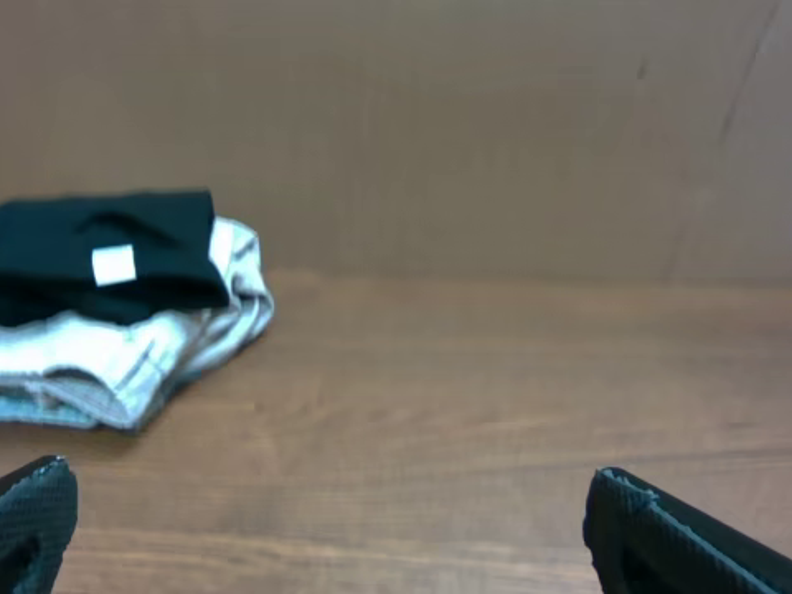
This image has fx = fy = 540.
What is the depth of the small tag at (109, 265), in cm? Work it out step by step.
Actual size ≈ 2.8 cm
Endpoints: (92, 268), (135, 262)
Apparent size = sqrt((135 - 92)^2 + (268 - 262)^2) = 43 px
Distance from the camera = focal length * actual size / apparent size = 540 * 2.8 / 43 = 35.2 cm
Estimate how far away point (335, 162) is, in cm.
56.5
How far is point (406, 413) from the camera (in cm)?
40.4
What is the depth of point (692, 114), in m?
0.52
